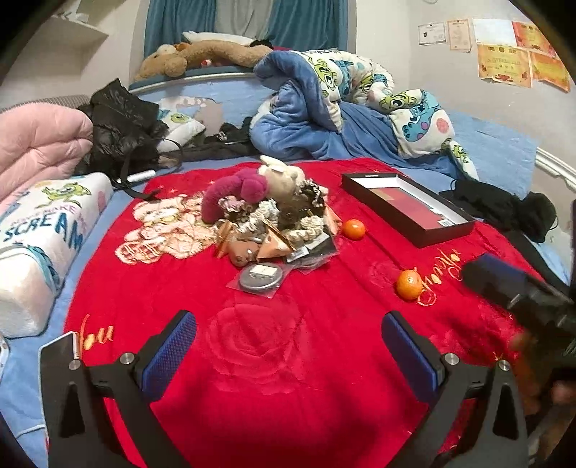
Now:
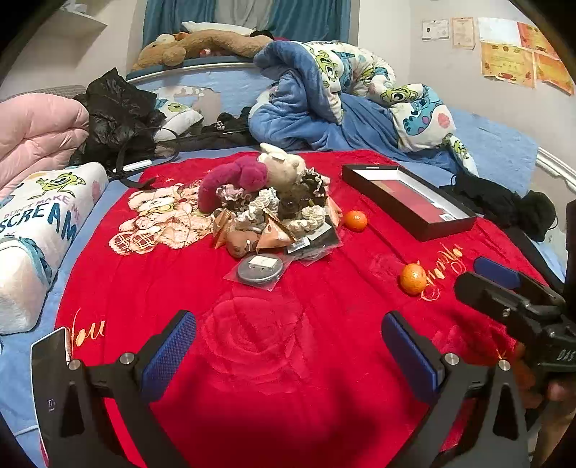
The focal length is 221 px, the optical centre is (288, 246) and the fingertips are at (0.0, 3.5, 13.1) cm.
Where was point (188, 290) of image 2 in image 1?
[192, 298]
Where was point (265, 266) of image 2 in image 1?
[265, 275]
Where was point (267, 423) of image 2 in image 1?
[266, 421]
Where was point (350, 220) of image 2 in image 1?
[348, 229]
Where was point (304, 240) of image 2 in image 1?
[302, 249]
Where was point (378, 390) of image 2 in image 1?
[375, 392]
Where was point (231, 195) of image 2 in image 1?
[233, 206]
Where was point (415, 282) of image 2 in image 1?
[411, 287]
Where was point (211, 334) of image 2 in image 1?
[214, 339]
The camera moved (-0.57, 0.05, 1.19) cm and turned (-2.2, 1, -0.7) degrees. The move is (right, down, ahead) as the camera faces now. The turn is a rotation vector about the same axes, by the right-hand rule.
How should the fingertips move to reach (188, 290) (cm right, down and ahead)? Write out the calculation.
In image 1: (192, 298)
Lens distortion: small
Without the rotation = (192, 298) rotated by (2.2, -1, 0.7) degrees = (188, 288)
Disparity in y = 288 - 290 = -2 px, too small to triangulate
Estimated depth: about 22.6 cm
Right of the camera: about -11.2 cm
Down from the camera: about 5.0 cm
Offset = (right, down, depth) - fingertips = (-11.2, 5.0, 22.6) - (0.0, 3.5, 13.1) = (-11.2, 1.5, 9.5) cm
Between the fingers? no
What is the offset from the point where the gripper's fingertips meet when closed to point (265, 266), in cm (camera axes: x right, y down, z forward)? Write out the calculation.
In image 1: (265, 275)
Lens distortion: small
Without the rotation = (265, 275) rotated by (2.2, -1, 0.7) degrees = (261, 266)
Disparity in x = 261 - 265 = -4 px, too small to triangulate
Estimated depth: about 25.7 cm
Right of the camera = (x - centre x) * depth / focal length = (265 - 288) * 25.7 / 221 = -2.7 cm
Down from the camera = (y - centre y) * depth / focal length = (266 - 246) * 25.7 / 221 = 2.3 cm
Offset = (right, down, depth) - fingertips = (-2.7, 2.3, 25.7) - (0.0, 3.5, 13.1) = (-2.7, -1.2, 12.6) cm
Between the fingers? no
